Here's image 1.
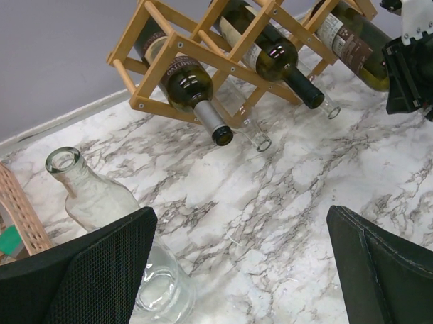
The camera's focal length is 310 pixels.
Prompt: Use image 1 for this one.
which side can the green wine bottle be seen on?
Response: Right

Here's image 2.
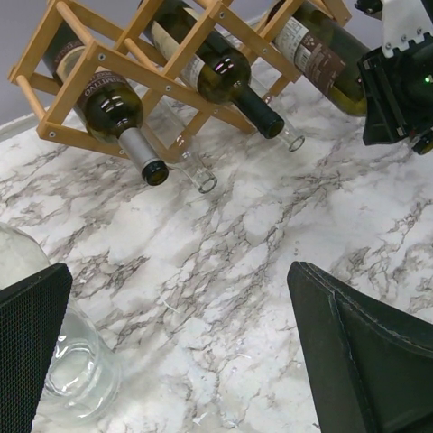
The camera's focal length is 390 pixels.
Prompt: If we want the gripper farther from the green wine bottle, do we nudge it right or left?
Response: Left

